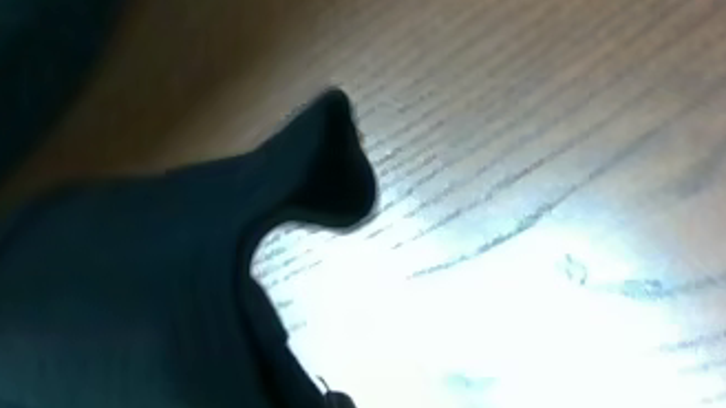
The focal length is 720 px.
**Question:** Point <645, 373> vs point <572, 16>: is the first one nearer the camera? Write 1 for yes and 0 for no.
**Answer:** 0

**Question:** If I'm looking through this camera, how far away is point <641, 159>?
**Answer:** roughly 9.8 in

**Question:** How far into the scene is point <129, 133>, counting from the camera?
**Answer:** roughly 10.2 in

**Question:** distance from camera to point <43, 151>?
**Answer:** roughly 10.5 in

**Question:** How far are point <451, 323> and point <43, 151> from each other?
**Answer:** roughly 6.8 in

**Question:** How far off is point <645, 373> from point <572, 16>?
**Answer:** roughly 5.6 in

